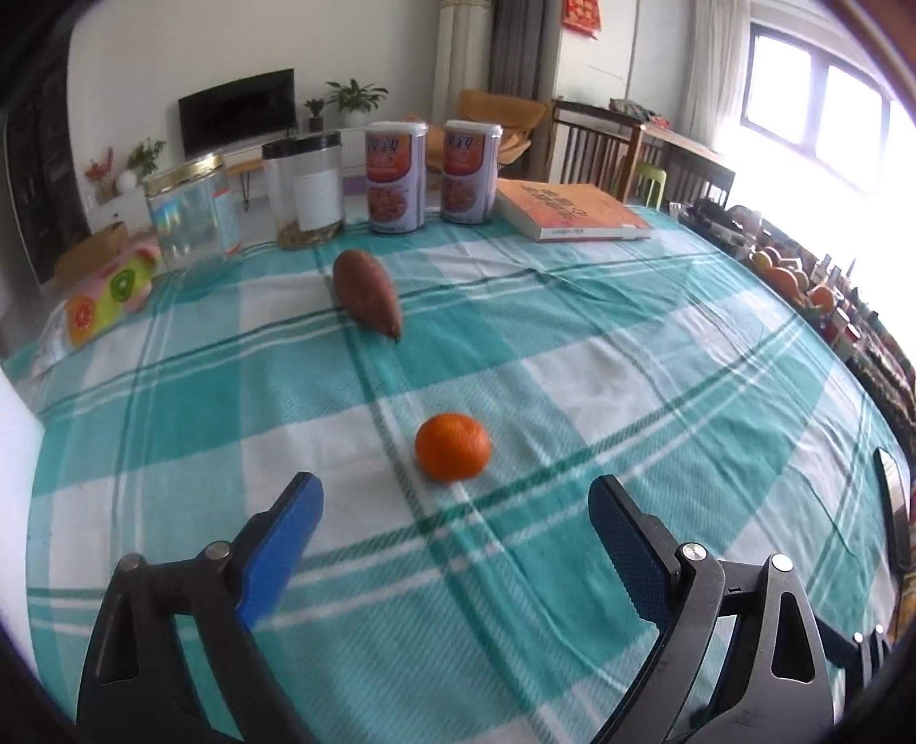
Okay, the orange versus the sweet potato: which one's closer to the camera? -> the orange
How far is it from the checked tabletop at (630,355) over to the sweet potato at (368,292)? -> 192 mm
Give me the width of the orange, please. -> 35 mm
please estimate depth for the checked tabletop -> 238 mm
